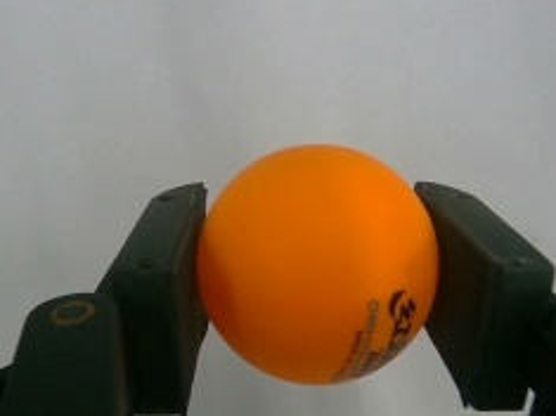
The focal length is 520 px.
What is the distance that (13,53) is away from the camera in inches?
7.23

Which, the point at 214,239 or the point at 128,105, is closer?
the point at 214,239

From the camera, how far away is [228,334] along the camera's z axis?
0.090 meters

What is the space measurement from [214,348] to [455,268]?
0.335ft

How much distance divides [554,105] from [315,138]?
8.1cm

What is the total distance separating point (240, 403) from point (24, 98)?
129mm

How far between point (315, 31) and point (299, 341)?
12.8 cm

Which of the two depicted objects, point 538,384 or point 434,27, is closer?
point 538,384

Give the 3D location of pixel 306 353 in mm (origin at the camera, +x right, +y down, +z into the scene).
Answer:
(5, 24, 84)

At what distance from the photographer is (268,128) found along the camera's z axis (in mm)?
177

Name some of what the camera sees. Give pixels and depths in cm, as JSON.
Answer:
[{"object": "orange ball", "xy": [318, 263], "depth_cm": 8.1}]

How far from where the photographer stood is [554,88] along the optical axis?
0.576 ft

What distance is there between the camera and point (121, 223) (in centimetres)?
17.4

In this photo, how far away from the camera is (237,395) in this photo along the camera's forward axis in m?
0.166

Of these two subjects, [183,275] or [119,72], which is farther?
[119,72]

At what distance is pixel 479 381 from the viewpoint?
8.1cm

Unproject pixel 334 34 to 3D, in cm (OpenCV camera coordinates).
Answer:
(1.9, -6.0, 18.0)

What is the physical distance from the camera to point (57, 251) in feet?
0.571
